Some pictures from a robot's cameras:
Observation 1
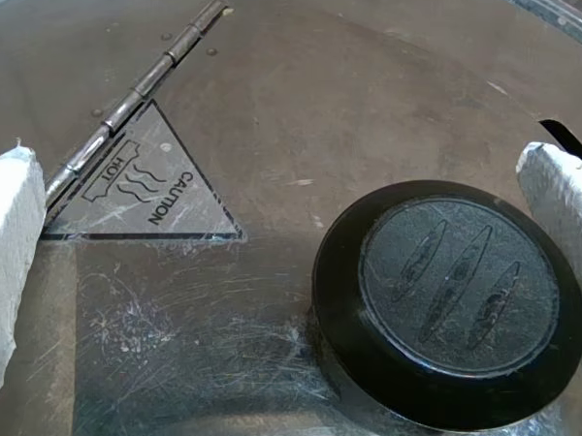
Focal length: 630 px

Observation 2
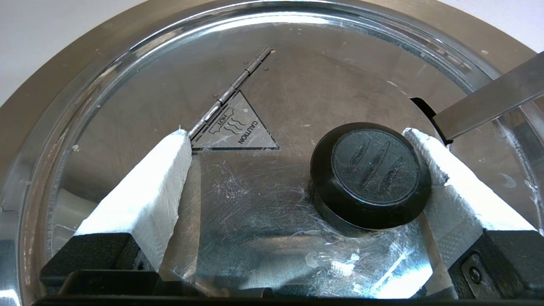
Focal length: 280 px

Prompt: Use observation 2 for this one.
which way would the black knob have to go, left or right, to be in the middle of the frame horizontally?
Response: Left

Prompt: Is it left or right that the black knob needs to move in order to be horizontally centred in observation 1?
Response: Left

